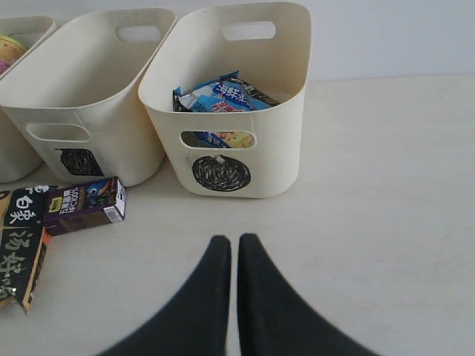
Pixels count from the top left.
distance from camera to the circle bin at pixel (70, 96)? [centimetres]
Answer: 54.3 cm.
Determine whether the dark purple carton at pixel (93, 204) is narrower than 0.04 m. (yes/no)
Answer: No.
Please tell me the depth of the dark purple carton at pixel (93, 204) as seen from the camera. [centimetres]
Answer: 43.4 cm.
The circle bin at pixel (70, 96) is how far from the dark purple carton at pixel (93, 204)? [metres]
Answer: 0.198 m.
